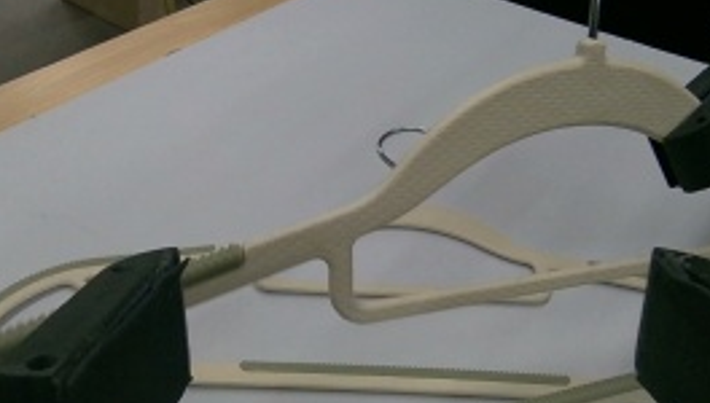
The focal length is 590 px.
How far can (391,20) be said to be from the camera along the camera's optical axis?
53.4 centimetres

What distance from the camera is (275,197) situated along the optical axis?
35.3cm

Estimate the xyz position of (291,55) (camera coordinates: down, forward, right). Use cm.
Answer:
(-11.8, 48.3, -5.2)

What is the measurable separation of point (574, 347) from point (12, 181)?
1.105 feet

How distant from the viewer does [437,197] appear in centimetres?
35.7

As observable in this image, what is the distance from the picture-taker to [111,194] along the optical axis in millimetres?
350

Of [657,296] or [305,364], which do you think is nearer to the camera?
[657,296]

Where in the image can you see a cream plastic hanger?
[533, 108]

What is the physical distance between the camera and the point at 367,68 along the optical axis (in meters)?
0.47

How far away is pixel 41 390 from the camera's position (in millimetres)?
60

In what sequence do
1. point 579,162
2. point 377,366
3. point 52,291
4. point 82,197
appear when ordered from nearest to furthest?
point 377,366 < point 52,291 < point 82,197 < point 579,162

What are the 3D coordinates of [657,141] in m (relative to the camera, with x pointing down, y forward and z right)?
(-0.020, 0.194, 0.099)

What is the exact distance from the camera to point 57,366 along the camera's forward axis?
0.06 metres

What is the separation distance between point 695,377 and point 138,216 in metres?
0.31

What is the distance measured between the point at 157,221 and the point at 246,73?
0.17 metres

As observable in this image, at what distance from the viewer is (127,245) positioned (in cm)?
31.9

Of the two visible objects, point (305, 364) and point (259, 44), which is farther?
point (259, 44)

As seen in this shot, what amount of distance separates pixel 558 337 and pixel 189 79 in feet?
1.06
